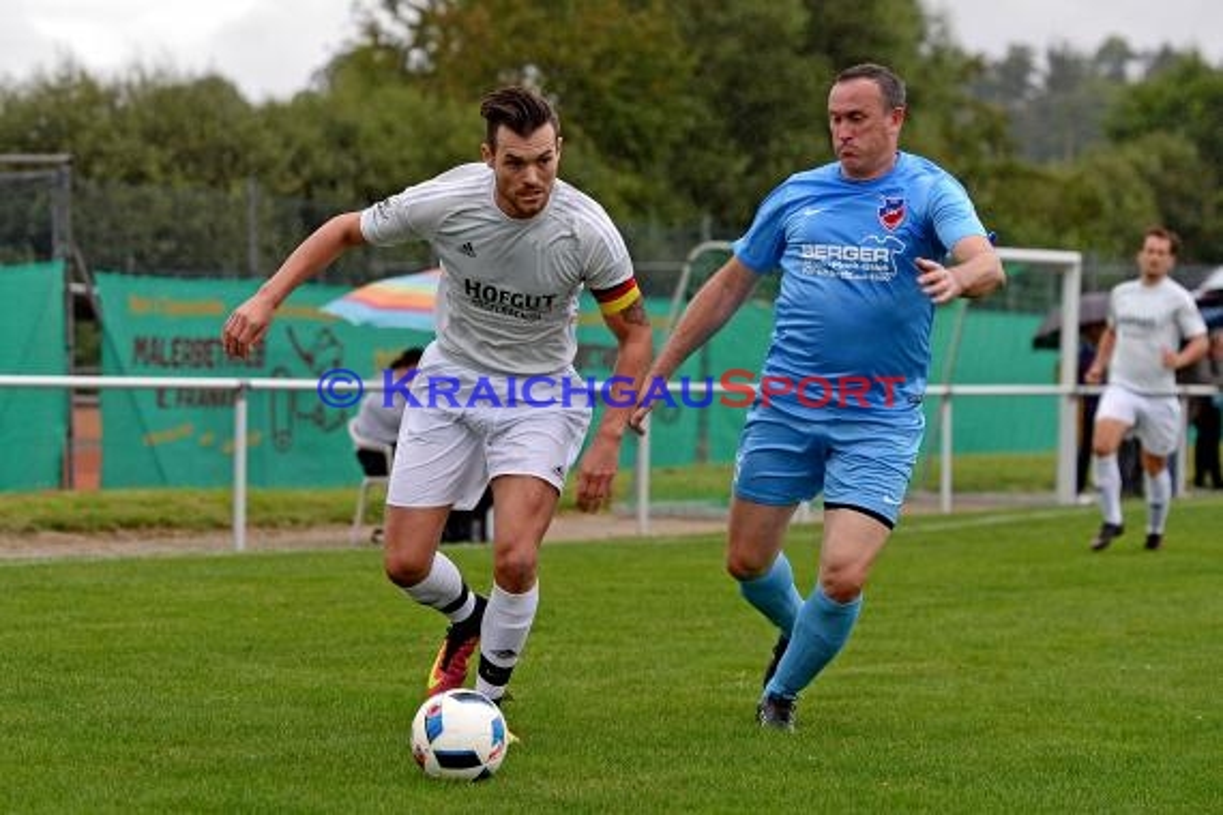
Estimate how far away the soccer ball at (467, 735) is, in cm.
1324.7
